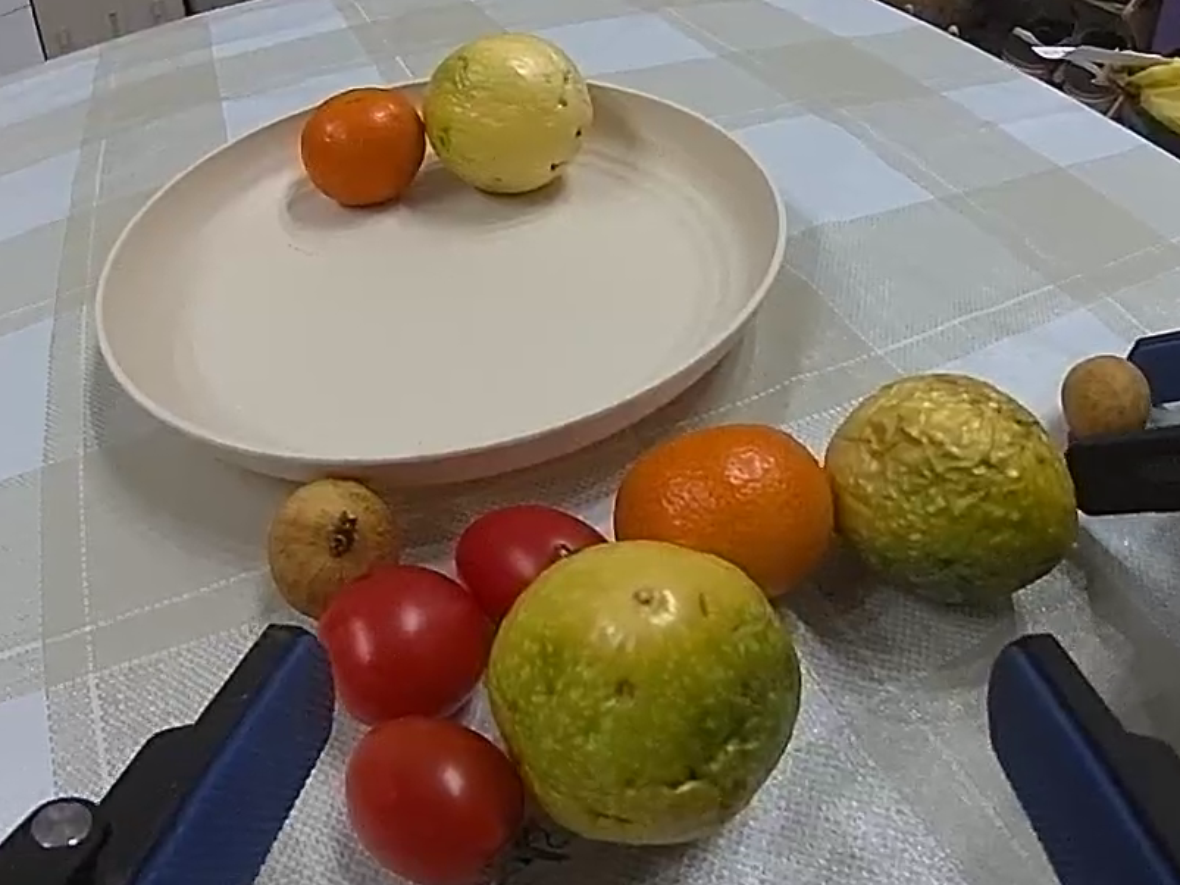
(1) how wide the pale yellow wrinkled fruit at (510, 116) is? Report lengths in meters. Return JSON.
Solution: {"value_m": 0.06}
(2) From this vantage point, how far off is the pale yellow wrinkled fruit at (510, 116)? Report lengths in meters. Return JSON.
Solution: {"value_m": 0.32}
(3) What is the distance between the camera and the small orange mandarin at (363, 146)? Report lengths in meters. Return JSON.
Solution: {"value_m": 0.33}
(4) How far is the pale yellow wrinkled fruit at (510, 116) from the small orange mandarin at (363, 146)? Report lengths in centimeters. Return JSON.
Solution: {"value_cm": 6}
